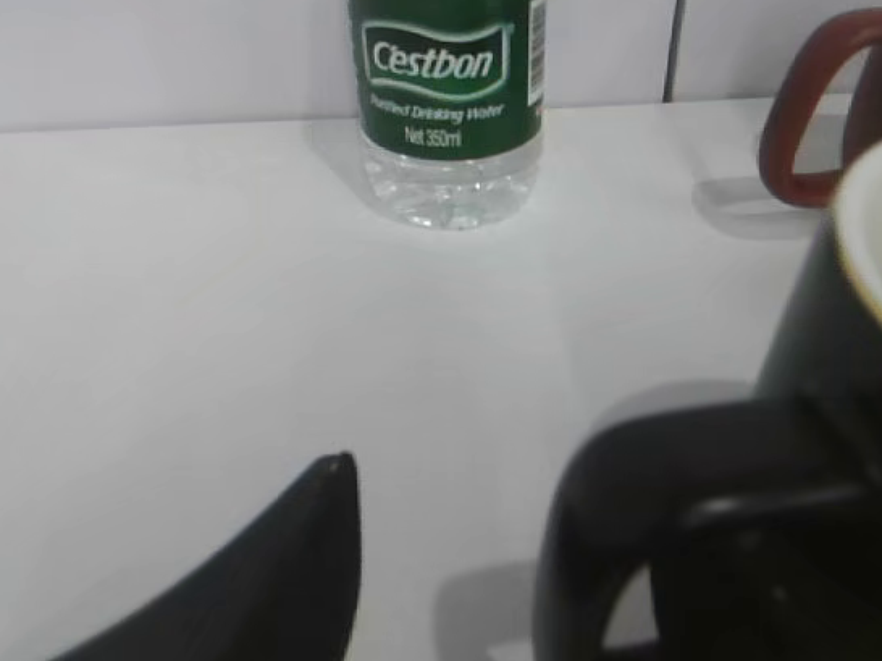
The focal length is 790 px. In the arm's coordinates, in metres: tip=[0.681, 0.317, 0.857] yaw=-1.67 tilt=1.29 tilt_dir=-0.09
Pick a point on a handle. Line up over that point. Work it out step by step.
Handle: at (842, 37)
Where the gripper would land: (502, 654)
Gap right in the image ≈ 0.089 m
Gap up in the image ≈ 0.134 m
Image right, in the arm's axes = (cos(yaw), sin(yaw)) = (cos(-1.67), sin(-1.67)) = (-0.099, -0.995)
Image up, in the arm's axes = (-sin(yaw), cos(yaw)) = (0.995, -0.099)
Move = gap right × image right + gap up × image up = 0.089 × (-0.099, -0.995) + 0.134 × (0.995, -0.099) = (0.125, -0.102) m
New position = tip + move = (0.681, 0.317) + (0.125, -0.102) = (0.806, 0.215) m
Length of the move = √(0.125² + (-0.102)²) = 0.161 m
Already lined up (within 0.02 m)? 0.161 ≥ 0.02, so no
